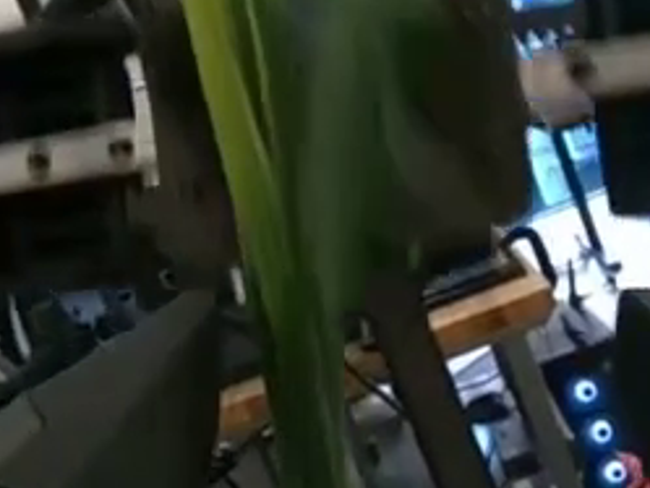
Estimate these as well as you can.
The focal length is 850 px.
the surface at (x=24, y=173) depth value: 18.8 centimetres
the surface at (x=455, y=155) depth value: 14.7 centimetres
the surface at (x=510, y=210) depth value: 15.1 centimetres
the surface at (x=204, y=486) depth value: 9.7 centimetres
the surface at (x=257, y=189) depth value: 10.7 centimetres
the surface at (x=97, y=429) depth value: 7.0 centimetres
